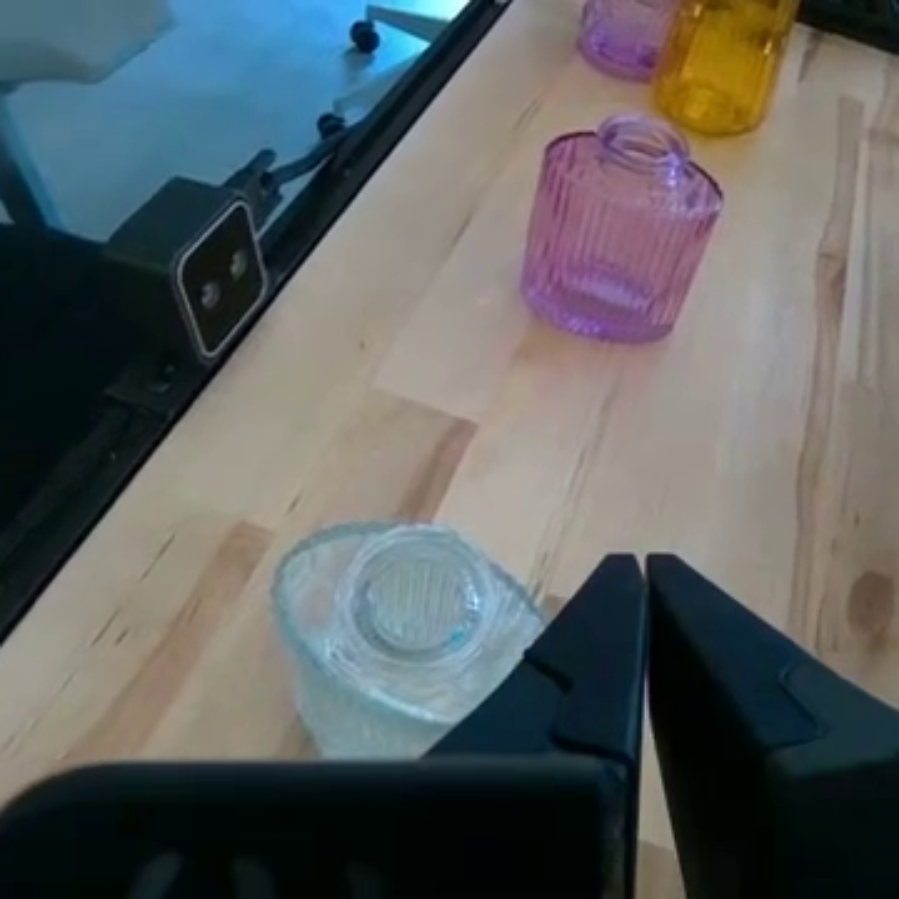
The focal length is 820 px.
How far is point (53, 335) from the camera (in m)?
0.443
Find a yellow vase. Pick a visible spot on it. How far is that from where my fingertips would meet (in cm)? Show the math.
Where the fingertips would meet: pixel (647, 589), depth ≈ 10.9 cm
Yellow vase: pixel (717, 76), depth ≈ 43.9 cm
Forward = object depth - fingertip depth = 43.9 - 10.9 = 33.0 cm
Right of the fingertips ≈ 7.1 cm
Down from the fingertips ≈ -22.2 cm
Distance = sqrt(forward^2 + right^2 + down^2) = sqrt(33.0^2 + 7.1^2 + (-22.2)^2) = 40.4 cm
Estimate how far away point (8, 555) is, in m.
0.242
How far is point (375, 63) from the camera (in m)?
1.926
